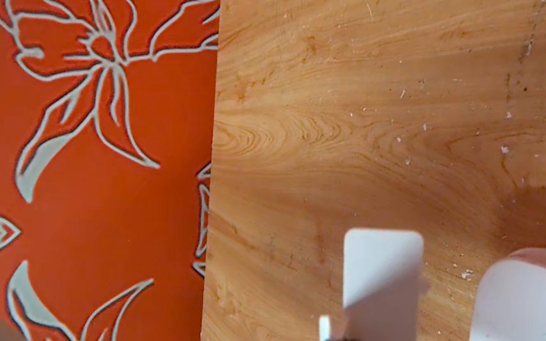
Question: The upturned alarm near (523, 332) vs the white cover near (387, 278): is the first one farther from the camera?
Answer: yes

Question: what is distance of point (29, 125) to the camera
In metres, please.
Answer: around 0.641 metres

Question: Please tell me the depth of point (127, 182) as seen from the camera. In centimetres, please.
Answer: around 69.2 centimetres

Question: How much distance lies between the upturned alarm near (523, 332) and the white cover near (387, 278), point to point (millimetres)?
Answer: around 125 millimetres

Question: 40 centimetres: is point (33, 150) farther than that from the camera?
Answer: yes

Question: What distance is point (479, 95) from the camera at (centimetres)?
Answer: around 24.6 centimetres

